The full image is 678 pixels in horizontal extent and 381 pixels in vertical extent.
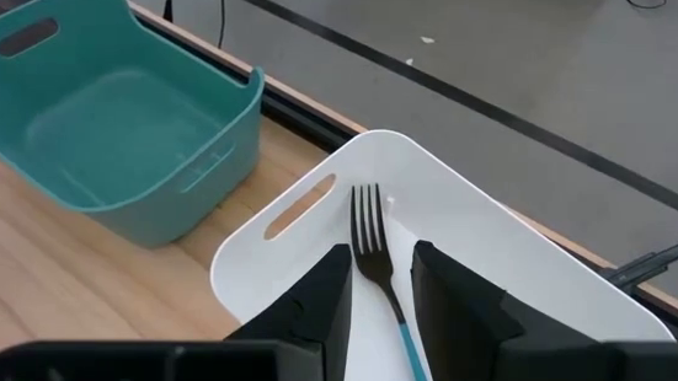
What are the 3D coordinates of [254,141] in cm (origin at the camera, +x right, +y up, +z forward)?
(-6.1, 3.5, 28.7)

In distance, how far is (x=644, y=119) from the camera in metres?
1.546

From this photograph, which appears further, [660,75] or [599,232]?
[660,75]

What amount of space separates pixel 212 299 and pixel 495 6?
207.4 cm

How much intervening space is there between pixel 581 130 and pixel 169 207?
164.4 centimetres

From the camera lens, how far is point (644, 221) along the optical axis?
4.229 ft

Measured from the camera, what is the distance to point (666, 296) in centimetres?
26.2

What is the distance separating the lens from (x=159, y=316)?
259mm

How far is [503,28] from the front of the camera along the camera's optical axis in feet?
5.935

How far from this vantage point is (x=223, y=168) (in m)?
0.267

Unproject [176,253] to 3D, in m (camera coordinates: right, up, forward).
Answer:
(-0.114, -0.045, 0.282)

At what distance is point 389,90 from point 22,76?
4.466 feet

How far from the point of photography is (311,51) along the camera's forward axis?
65.86 inches

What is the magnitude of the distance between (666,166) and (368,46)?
1.229 m

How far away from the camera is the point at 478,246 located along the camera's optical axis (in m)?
0.243

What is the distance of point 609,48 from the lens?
1774 millimetres

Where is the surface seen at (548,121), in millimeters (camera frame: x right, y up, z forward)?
(809, 268, 1513)

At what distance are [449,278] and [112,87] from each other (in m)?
0.374

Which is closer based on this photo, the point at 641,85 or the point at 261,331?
the point at 261,331

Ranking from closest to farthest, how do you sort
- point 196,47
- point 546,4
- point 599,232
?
1. point 196,47
2. point 599,232
3. point 546,4

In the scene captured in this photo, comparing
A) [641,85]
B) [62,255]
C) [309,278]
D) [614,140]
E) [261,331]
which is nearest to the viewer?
[261,331]

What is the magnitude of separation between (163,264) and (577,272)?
10.06 inches
